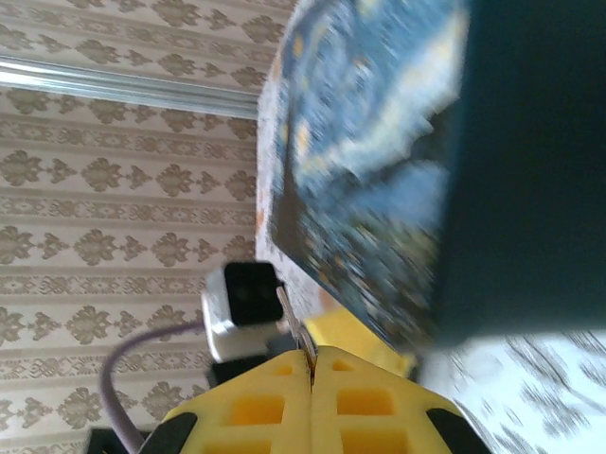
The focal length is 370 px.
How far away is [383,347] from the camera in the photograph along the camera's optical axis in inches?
6.18

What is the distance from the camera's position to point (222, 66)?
27.99 inches

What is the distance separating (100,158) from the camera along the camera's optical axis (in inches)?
28.40

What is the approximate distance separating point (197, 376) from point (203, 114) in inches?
21.24

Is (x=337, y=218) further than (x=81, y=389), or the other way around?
(x=81, y=389)

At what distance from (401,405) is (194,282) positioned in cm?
71.8

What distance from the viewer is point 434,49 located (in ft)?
0.284

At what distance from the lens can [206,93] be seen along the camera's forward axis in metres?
0.779

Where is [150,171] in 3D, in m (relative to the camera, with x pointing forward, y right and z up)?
(0.747, -0.316, 0.112)

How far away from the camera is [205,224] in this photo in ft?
2.502

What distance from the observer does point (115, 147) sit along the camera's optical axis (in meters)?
0.733

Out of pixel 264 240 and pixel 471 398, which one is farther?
pixel 264 240

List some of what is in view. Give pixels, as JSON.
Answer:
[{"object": "thin silver key", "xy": [297, 333]}]

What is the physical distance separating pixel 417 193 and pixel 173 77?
77.0 centimetres

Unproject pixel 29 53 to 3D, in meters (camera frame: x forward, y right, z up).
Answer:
(0.661, -0.499, 0.314)

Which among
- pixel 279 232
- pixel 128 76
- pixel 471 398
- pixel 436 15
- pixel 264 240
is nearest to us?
pixel 436 15

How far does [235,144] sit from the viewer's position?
81.0 centimetres

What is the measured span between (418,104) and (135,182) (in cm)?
74.3
